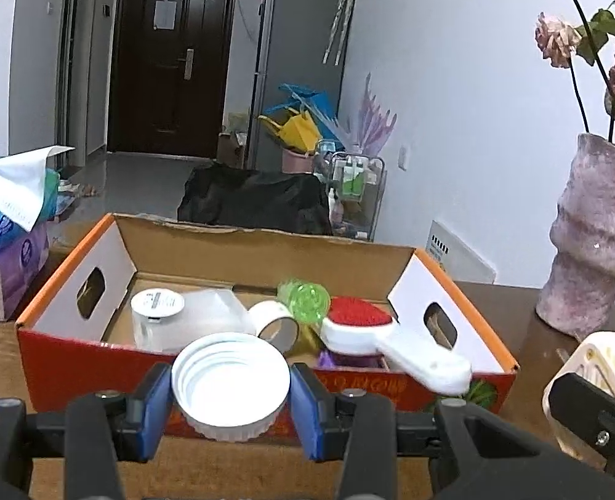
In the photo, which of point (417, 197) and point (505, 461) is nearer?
point (505, 461)

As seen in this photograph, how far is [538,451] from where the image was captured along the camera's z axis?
0.076 m

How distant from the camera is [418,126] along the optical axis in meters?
1.683

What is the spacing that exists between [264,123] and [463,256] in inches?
69.66

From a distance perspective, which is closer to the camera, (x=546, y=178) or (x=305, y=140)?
(x=546, y=178)

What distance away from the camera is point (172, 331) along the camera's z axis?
311 millimetres

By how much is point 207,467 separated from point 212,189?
1232 millimetres

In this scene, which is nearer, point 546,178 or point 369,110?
point 546,178

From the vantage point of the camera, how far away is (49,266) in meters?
0.439

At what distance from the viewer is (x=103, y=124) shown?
409.3cm

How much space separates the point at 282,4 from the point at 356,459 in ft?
9.579

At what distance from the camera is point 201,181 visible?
4.575 feet

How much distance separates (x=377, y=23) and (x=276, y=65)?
0.760 m

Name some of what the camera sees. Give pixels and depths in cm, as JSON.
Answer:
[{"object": "cardboard box", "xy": [87, 343], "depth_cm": 22.9}, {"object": "white lid", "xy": [230, 385], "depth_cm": 14.6}]

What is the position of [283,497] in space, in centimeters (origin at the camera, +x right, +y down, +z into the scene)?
(-0.9, 14.2, 23.9)

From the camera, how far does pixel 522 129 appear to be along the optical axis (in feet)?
3.447

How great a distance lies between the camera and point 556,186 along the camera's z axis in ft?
3.014

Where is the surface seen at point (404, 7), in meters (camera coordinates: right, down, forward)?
(0.465, -1.061, 1.807)
